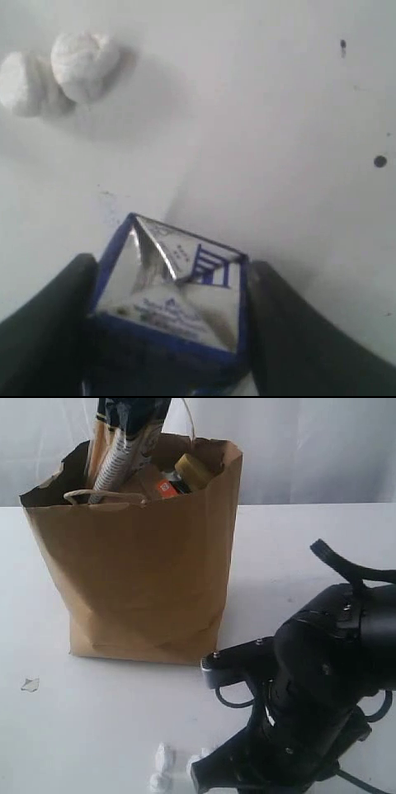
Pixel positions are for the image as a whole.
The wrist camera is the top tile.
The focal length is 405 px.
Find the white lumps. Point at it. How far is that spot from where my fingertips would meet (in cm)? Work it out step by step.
Where the fingertips would meet: at (172, 288), depth ≈ 12.0 cm
White lumps: at (59, 70), depth ≈ 12.9 cm
Forward = object depth − fingertip depth = 12.9 − 12.0 = 0.9 cm
Right of the fingertips ≈ -3.6 cm
Down from the fingertips ≈ -6.7 cm
Straight-line distance = √(forward² + right² + down²) = √(0.9² + (-3.6)² + (-6.7)²) = 7.7 cm
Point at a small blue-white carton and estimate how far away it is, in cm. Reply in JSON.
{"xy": [173, 307], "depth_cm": 9.7}
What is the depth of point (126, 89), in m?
0.142
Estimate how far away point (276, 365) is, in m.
0.090
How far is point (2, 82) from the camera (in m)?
0.137
